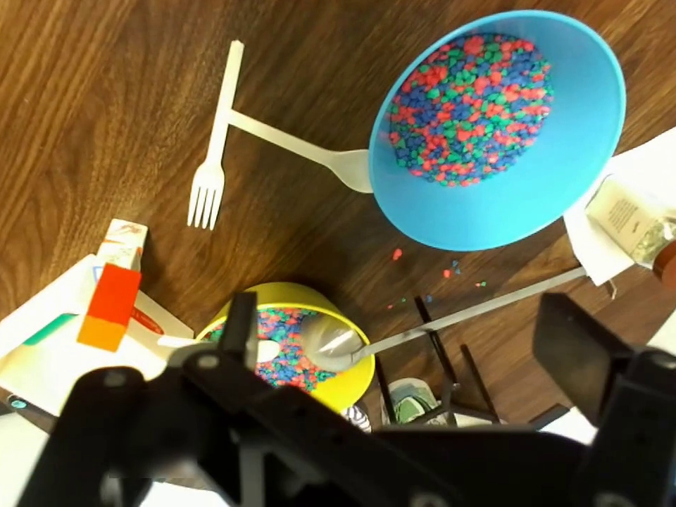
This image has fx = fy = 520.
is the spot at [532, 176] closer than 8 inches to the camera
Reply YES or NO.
NO
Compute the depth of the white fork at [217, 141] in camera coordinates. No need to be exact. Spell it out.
Sixteen inches
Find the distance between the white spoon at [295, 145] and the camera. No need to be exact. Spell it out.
Sixteen inches
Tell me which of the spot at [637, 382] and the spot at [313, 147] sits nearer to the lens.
The spot at [637, 382]
